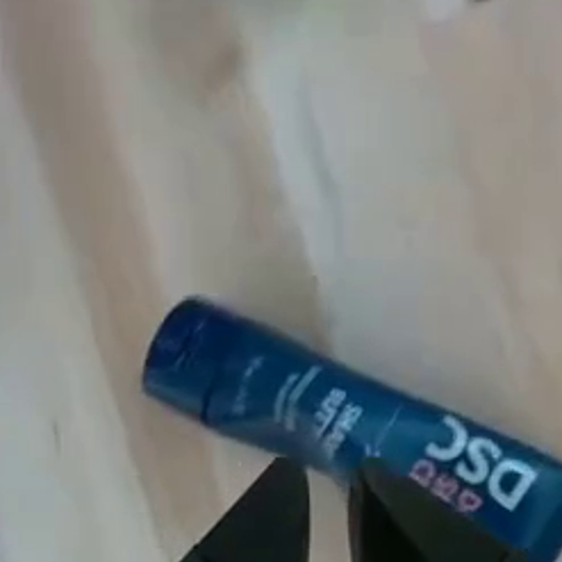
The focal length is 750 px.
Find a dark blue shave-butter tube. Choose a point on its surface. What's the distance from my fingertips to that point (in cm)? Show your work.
Where the fingertips would meet: at (342, 499), depth ~ 10.9 cm
Dark blue shave-butter tube: at (230, 372), depth ~ 16.7 cm
Forward = object depth - fingertip depth = 16.7 - 10.9 = 5.8 cm
Right of the fingertips ~ -1.9 cm
Down from the fingertips ~ -1.9 cm
Distance = sqrt(forward**2 + right**2 + down**2) = sqrt(5.8**2 + (-1.9)**2 + (-1.9)**2) = 6.4 cm
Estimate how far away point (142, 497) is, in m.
0.217
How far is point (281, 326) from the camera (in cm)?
19.2
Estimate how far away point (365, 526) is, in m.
0.101
